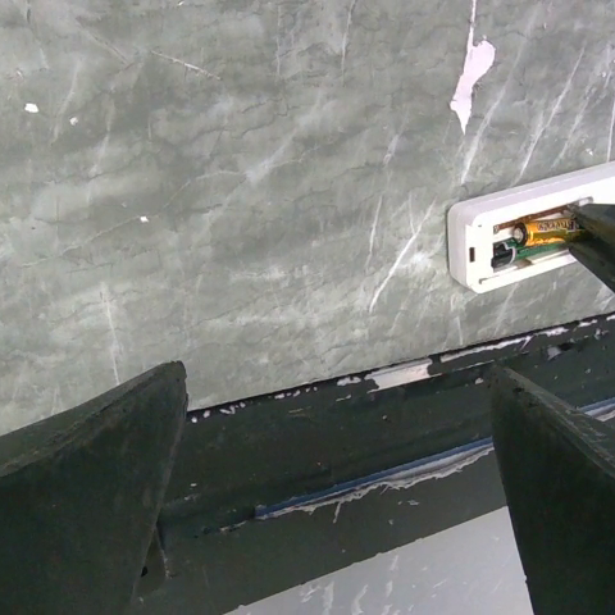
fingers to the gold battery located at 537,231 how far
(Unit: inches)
Around 4.8 inches, I'd say.
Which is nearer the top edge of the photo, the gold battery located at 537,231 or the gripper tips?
The gold battery located at 537,231 is closer to the top edge than the gripper tips.
